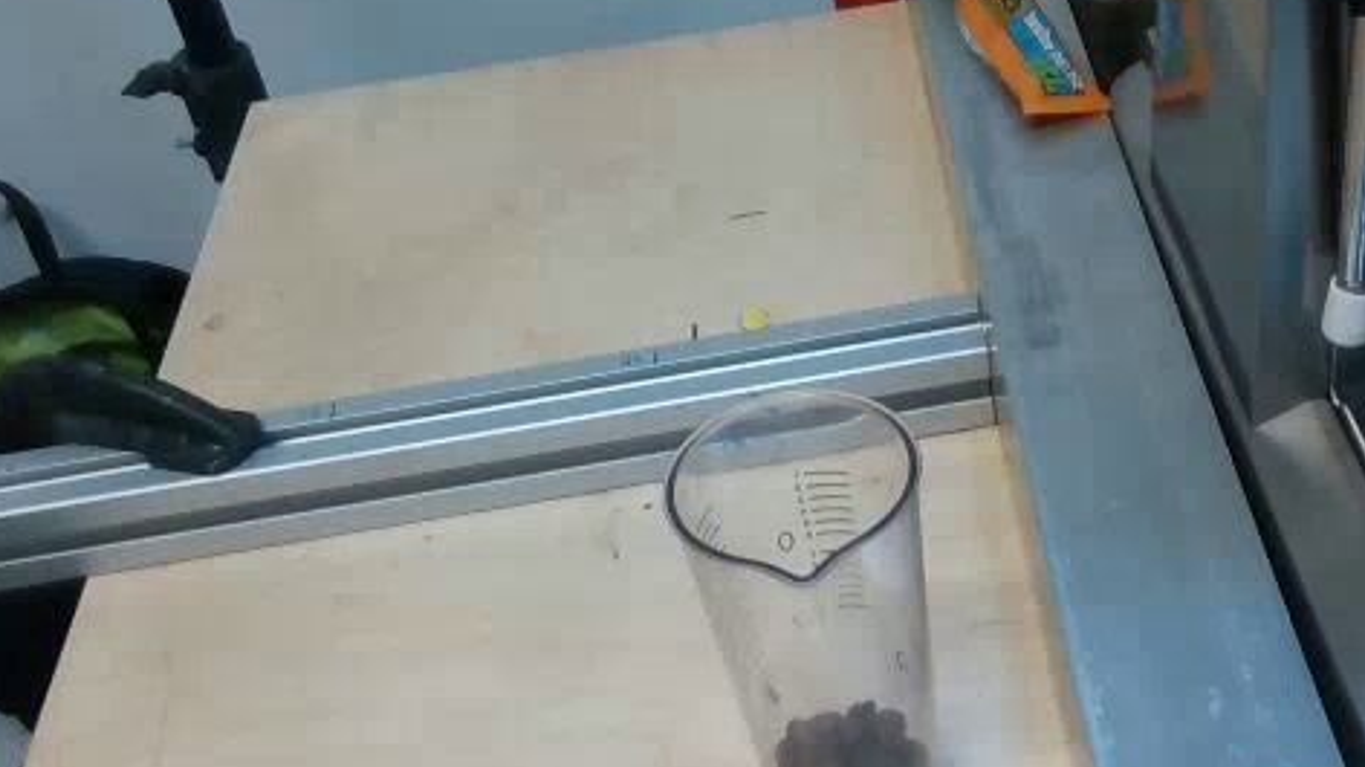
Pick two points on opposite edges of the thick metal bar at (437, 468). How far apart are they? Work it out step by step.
Physical span ≈ 3.7 cm
Edges: (424, 390), (445, 512)
Span in the image = sqrt((445 - 424)^2 + (512 - 390)^2) = 124 px
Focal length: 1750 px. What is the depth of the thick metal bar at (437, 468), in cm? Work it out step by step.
Distance from the camera = focal length * physical span / span in the image = 1750 * 3.7 / 124 = 52.2 cm
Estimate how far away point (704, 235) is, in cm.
62.0
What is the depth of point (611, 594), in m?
0.499
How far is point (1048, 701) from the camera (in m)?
0.449
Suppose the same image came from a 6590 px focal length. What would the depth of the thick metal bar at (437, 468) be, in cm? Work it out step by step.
Distance from the camera = focal length * physical span / span in the image = 6590 * 3.7 / 124 = 196.6 cm
